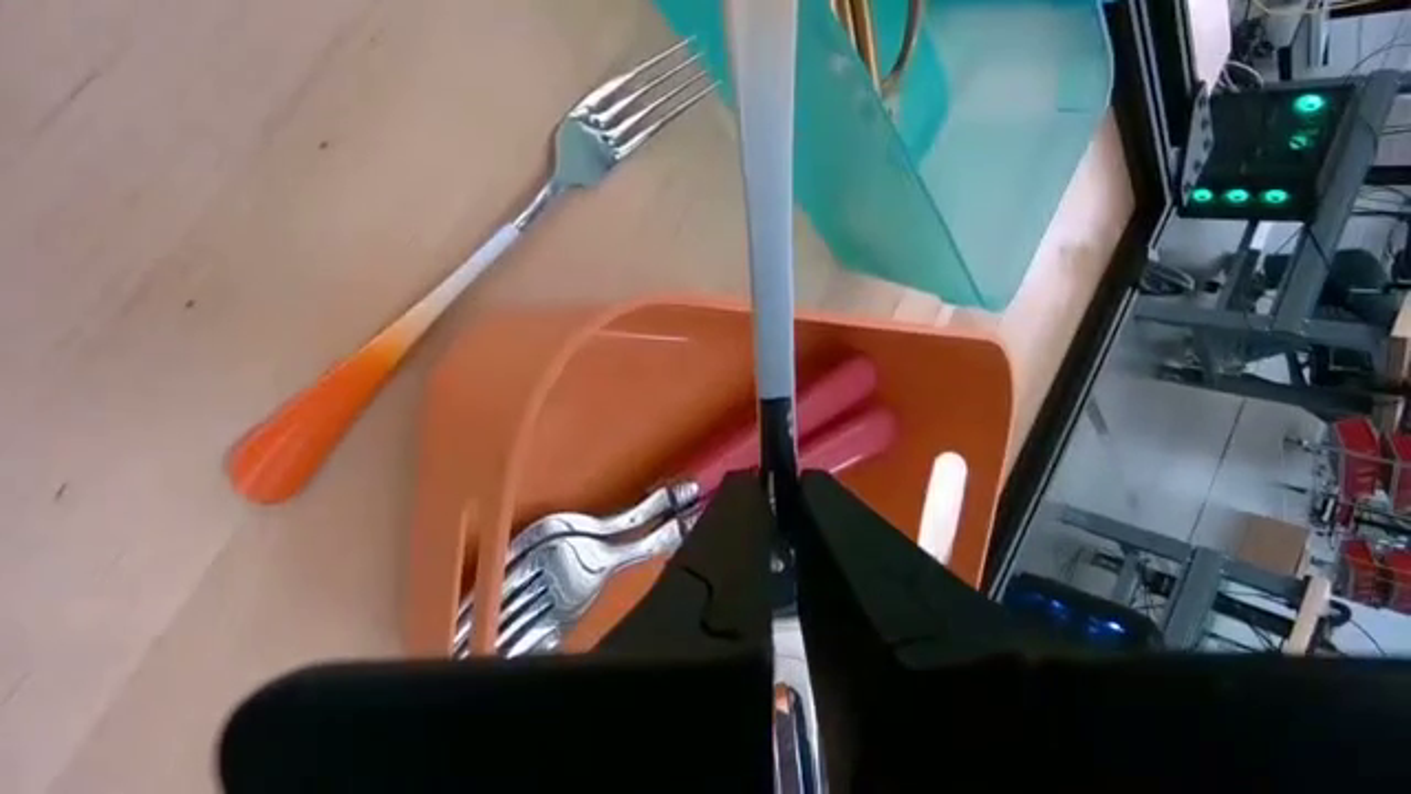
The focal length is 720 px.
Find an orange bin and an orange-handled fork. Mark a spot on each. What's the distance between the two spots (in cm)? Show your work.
Orange bin: pixel (580, 395), depth ≈ 22.9 cm
Orange-handled fork: pixel (620, 113), depth ≈ 21.8 cm
Difference in the image plane ≈ 8.7 cm
Depth difference = 22.9 − 21.8 = 1.1 cm
Distance = √(difference in the image plane² + depth difference²) = √(8.7² + 1.1²) = 8.8 cm
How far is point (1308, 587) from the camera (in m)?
2.273
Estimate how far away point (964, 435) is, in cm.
27.9
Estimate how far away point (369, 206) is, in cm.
17.8
